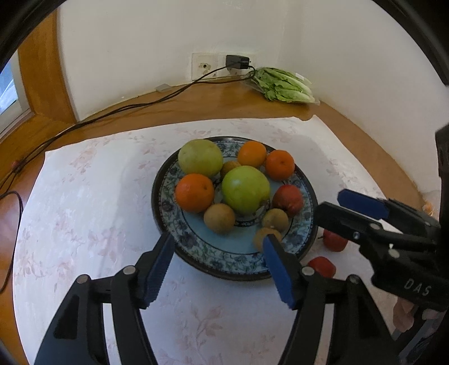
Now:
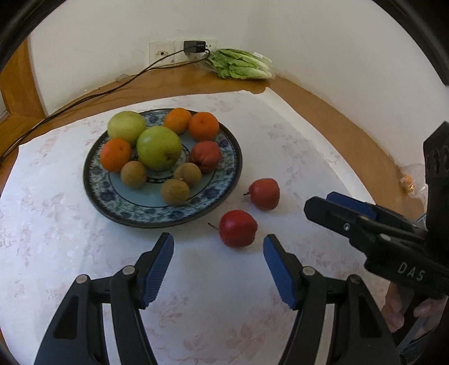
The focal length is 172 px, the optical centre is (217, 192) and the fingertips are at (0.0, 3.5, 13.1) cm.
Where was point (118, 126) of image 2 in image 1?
[196, 158]
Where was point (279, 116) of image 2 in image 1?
[331, 149]
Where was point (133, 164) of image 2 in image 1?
[223, 209]
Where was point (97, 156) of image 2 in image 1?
[164, 188]
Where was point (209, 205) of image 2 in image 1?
[297, 252]
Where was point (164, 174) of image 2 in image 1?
[248, 216]
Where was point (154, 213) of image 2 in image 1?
[246, 261]
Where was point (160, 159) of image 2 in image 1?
[254, 206]
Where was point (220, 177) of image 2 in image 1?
[299, 222]
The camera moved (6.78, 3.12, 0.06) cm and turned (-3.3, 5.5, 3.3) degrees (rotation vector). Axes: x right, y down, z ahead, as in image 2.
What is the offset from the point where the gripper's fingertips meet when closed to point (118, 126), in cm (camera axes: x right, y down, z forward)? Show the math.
Same point in image 1: (196, 158)
Lens distortion: too large to triangulate
Depth ~ 14.7 cm
Right of the camera ~ -10.3 cm
Down from the camera ~ -6.8 cm
From the fingertips = (right, down, depth) - fingertips = (-10.3, -6.8, 14.7) - (0.0, 3.5, 13.1) = (-10.3, -10.3, 1.6) cm
Between the fingers? no
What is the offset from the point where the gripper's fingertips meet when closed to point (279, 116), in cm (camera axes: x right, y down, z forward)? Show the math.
Same point in image 1: (331, 149)
Lens distortion: too large to triangulate
Depth ~ 27.4 cm
Right of the camera ~ 11.3 cm
Down from the camera ~ -13.7 cm
From the fingertips = (right, down, depth) - fingertips = (11.3, -13.7, 27.4) - (0.0, 3.5, 13.1) = (11.3, -17.2, 14.3) cm
Between the fingers? no
